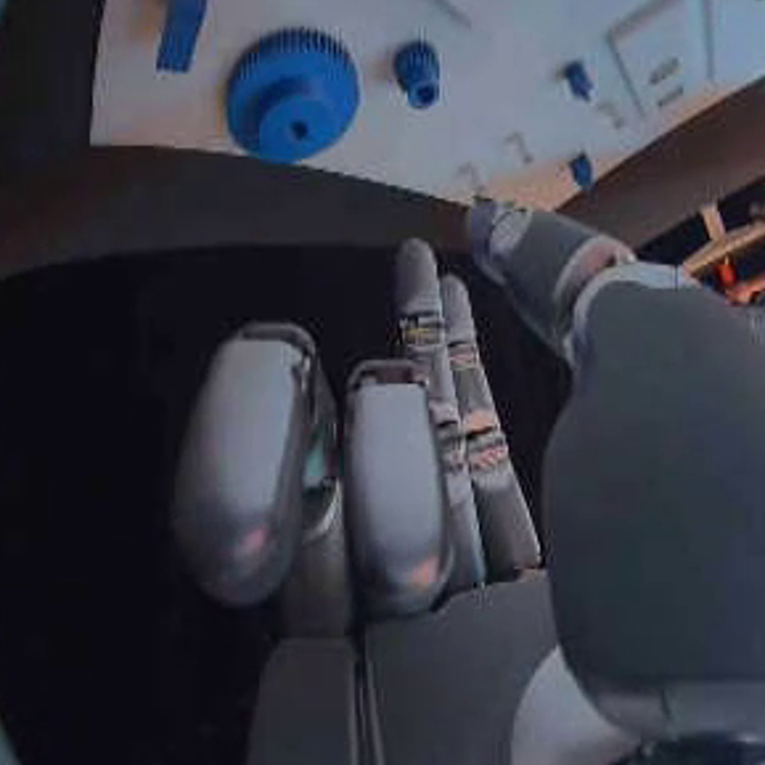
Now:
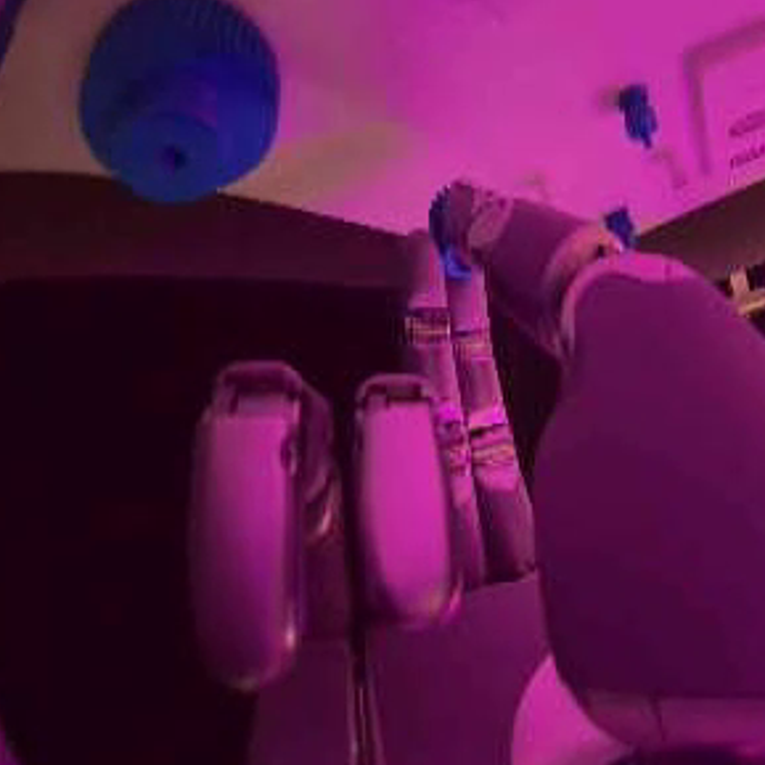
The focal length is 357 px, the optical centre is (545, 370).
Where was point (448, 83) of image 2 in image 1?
[452, 77]
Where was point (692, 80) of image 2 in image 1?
[614, 50]
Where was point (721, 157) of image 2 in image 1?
[650, 102]
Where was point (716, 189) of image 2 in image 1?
[654, 129]
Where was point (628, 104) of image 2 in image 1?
[571, 74]
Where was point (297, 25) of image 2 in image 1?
[364, 48]
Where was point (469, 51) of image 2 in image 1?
[465, 56]
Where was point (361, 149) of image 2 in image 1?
[393, 127]
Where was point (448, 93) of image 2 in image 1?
[452, 84]
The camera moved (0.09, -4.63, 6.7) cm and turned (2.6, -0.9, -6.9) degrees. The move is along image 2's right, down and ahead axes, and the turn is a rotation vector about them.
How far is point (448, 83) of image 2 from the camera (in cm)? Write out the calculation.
Match in image 1: (452, 77)
Lens distortion: too large to triangulate
Depth by eye ≈ 10.8 cm
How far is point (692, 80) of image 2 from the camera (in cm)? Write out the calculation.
Match in image 1: (614, 50)
Lens distortion: too large to triangulate
Depth by eye ≈ 13.1 cm
